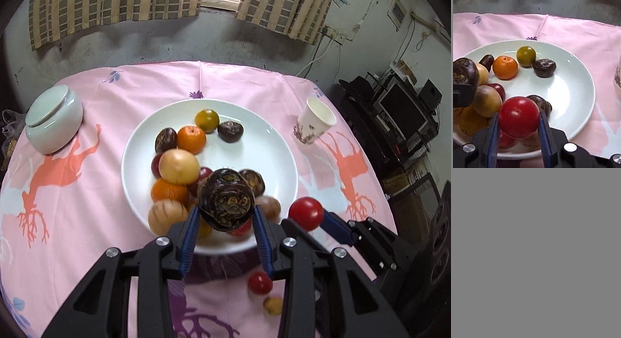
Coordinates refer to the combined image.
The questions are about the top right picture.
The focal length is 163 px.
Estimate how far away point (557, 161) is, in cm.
7.1
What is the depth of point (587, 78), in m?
0.25
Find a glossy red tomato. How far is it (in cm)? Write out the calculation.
Pixel: (519, 116)
Edge pixels: (498, 116), (539, 120)
Span in pixels = √((539 - 498)² + (120 - 116)²) = 41 px
Actual span ≈ 2.8 cm
Depth = focal length × actual span / span in pixels = 163 × 2.8 / 41 = 11.1 cm
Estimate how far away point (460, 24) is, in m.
0.49
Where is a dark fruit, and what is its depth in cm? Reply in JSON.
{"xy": [459, 71], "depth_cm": 13.6}
